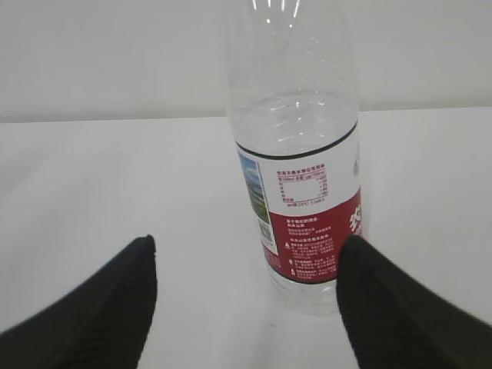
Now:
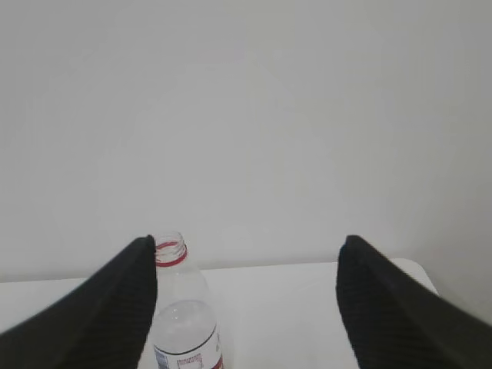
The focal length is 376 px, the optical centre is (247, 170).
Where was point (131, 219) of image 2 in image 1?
[225, 35]
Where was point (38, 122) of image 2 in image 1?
out of view
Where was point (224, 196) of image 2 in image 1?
out of view
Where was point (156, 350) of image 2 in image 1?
[241, 153]
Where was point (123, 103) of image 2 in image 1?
out of view
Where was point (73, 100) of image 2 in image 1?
out of view
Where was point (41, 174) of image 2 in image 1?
out of view
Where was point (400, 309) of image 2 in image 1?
on the gripper
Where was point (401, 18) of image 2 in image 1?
out of view
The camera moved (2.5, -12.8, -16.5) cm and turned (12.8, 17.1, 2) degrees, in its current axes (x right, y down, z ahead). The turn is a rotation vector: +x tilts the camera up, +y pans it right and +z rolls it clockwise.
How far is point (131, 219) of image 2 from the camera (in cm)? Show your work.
Match in image 1: (225, 35)
Lens distortion: small
Corrected for the turn = (225, 35) rotated by (-12.8, -17.1, -2) degrees = (107, 122)
Disparity in y = 122 − 219 = -97 px
Pixels from centre = 122 − 170 = -48 px
Depth = (focal length × move down − pixels from centre × move ahead) / disparity = (376 × (-12.8) − (-48) × (-16.5)) / (-97) = (-4812.8 − 792) / (-97) = -5604.8 / (-97) = 57.8 cm
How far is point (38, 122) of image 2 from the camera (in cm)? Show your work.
Match in image 1: out of view, so can't triangulate
Depth ≈ 50.8 cm
